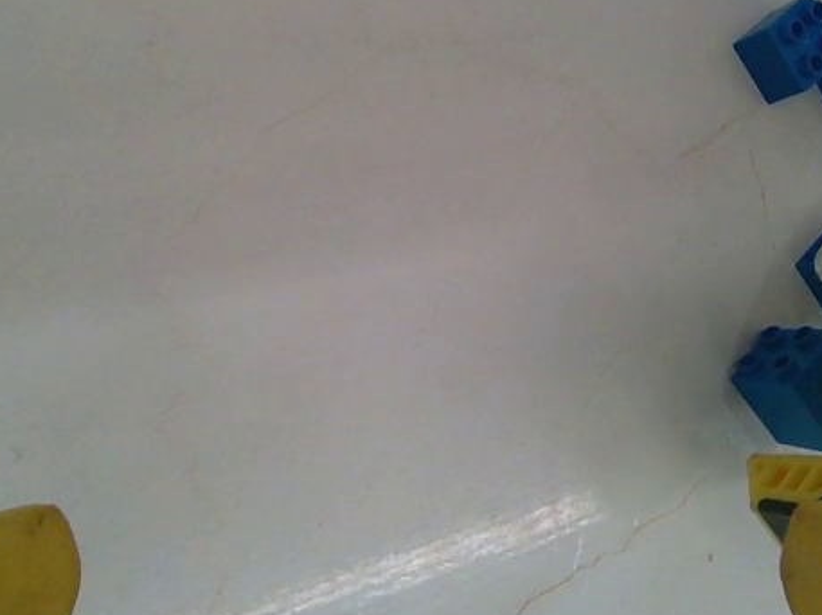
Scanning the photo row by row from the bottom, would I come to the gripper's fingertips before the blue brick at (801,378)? yes
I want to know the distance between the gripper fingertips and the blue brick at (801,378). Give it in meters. 0.221m
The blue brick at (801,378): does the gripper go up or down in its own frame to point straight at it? down
